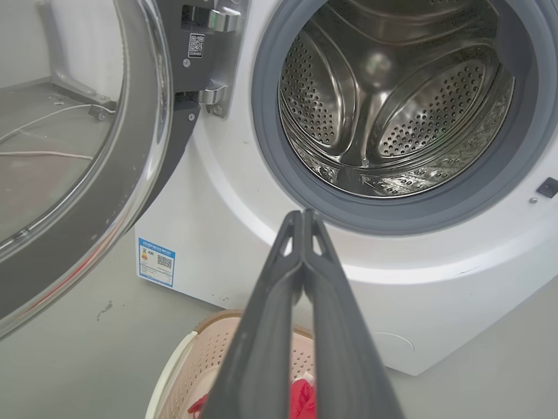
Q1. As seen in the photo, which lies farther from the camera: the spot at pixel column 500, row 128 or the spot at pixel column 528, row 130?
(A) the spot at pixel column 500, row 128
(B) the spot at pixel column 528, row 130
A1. A

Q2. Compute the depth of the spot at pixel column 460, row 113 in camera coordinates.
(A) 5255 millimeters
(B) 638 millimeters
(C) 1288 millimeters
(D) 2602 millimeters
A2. B

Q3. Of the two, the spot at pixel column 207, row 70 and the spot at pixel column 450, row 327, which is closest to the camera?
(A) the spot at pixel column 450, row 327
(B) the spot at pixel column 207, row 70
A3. B

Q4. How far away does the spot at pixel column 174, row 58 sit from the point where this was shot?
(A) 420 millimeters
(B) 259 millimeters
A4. B

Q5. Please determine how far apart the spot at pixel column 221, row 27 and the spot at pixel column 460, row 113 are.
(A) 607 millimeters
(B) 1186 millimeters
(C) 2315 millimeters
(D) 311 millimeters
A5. A

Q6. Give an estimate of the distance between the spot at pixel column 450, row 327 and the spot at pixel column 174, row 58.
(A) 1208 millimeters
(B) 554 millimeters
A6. B

